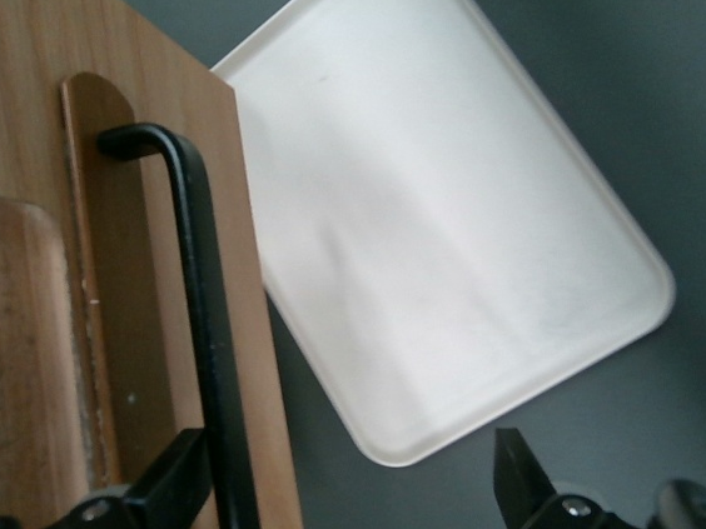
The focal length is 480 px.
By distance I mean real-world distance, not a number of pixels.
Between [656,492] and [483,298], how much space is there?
183 millimetres

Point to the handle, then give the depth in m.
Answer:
(210, 347), 0.146 m

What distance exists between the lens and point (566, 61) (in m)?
0.353

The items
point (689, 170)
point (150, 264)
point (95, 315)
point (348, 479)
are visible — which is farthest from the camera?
point (348, 479)

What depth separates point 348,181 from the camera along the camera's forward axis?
0.401m

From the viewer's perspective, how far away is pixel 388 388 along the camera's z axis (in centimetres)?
38.9

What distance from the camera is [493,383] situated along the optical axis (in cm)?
36.4

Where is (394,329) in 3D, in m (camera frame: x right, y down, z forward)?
(0.034, 0.053, 0.388)

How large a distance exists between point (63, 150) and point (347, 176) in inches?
10.29

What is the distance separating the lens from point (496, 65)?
0.367m

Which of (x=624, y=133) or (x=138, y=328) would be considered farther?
(x=624, y=133)

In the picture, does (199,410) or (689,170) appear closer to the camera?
(199,410)

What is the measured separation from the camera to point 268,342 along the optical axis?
9.68 inches

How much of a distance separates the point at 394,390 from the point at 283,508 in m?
0.184

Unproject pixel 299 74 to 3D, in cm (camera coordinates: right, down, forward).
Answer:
(-4.5, -16.3, 41.6)

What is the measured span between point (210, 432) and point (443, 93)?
32.1cm

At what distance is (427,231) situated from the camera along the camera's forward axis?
1.250 ft

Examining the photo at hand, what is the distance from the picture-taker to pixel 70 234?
6.06 inches
